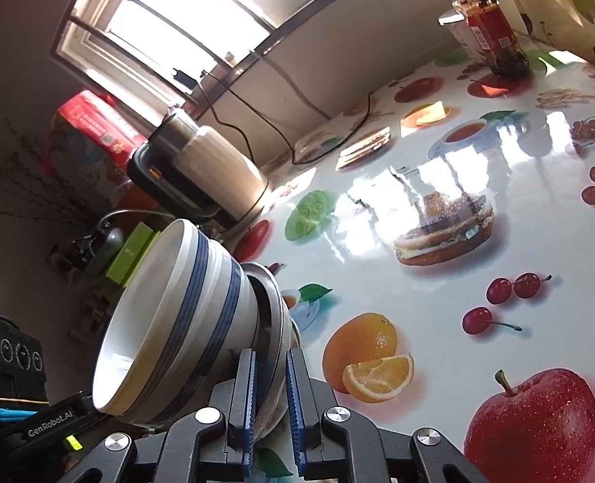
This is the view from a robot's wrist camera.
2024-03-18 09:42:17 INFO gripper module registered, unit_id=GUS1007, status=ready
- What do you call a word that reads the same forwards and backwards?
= A palindrome
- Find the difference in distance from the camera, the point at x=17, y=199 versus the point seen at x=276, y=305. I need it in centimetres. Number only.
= 57.6
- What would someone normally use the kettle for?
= It is normally used for boiling water.
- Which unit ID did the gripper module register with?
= The gripper module registered with unit ID GUS1007.
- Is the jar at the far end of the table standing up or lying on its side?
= The jar is standing upright.
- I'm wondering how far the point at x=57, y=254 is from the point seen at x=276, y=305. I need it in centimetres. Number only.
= 117.7
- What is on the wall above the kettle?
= A window with bars
